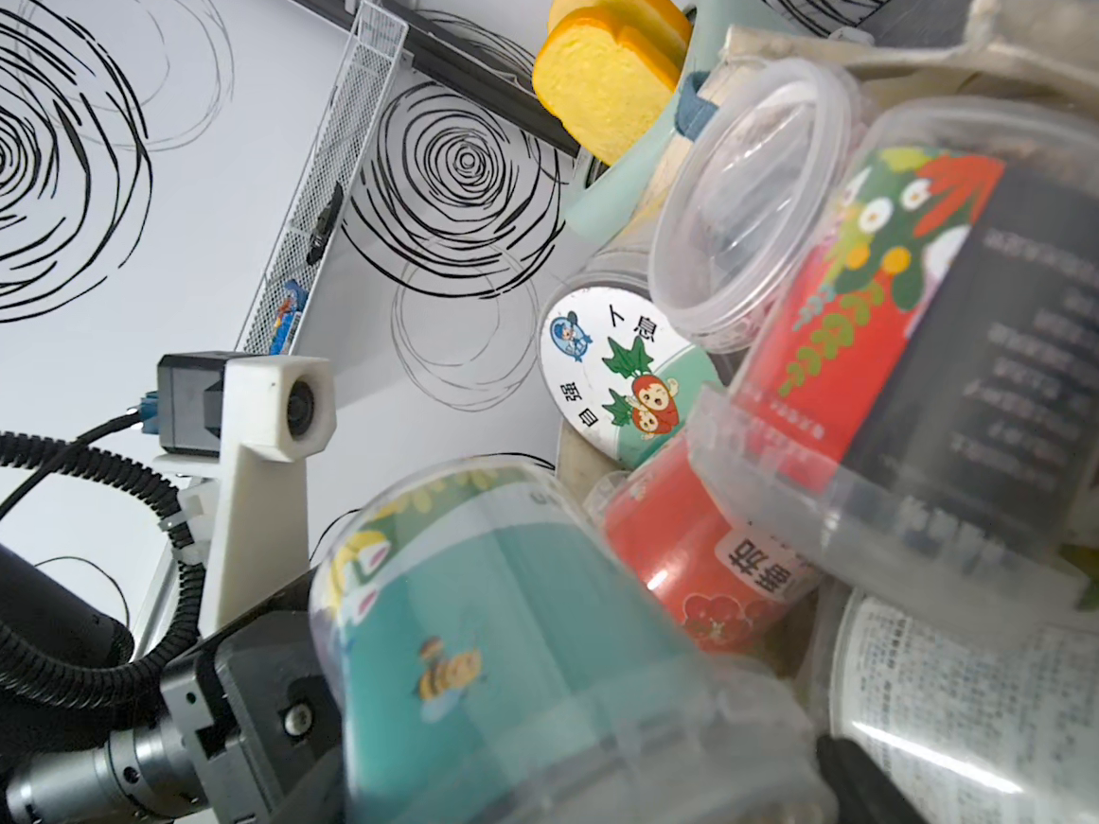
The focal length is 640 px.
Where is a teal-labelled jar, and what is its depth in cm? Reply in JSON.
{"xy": [487, 610], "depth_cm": 8.5}
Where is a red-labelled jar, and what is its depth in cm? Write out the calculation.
Pixel: (726, 578)
Endpoints: (628, 478), (773, 624)
Span in the image = sqrt((773 - 628)^2 + (624 - 478)^2) = 206 px
Actual span: about 5.4 cm
Depth = focal length * actual span / span in the image = 640 * 5.4 / 206 = 16.8 cm
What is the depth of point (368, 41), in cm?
68.3
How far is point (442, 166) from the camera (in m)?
0.801
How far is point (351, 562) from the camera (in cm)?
10.3
